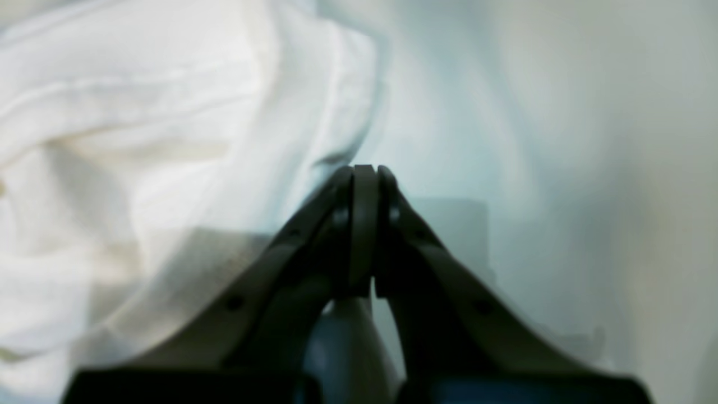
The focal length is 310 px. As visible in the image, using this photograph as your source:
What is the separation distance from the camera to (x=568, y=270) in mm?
136

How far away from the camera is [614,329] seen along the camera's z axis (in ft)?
0.46

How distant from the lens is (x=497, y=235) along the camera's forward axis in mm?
129

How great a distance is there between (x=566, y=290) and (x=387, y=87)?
0.12m

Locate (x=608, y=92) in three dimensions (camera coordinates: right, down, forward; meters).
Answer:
(0.116, -0.054, 0.144)

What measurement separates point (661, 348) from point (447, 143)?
14.3 centimetres

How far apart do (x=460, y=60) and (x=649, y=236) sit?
0.409 feet

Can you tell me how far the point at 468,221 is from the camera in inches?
5.01

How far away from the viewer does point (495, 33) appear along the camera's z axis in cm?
13.3

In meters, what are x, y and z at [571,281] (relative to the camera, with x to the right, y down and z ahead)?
(0.093, 0.034, 0.136)

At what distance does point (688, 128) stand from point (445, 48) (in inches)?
5.44

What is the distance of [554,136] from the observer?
0.446ft

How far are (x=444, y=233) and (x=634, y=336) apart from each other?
0.351ft

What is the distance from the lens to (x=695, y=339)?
0.15 metres

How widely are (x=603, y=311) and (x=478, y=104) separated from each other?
11.0 centimetres

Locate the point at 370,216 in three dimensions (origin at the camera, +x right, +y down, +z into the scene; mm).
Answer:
(2, 4, 99)

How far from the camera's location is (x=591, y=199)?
5.47 inches

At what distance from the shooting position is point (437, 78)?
5.02 inches
